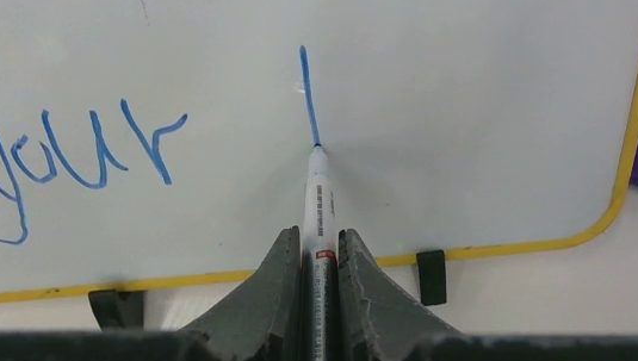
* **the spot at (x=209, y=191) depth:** 239 mm
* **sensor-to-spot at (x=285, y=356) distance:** 84 mm
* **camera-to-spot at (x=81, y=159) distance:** 228 mm
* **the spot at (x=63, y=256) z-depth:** 256 mm
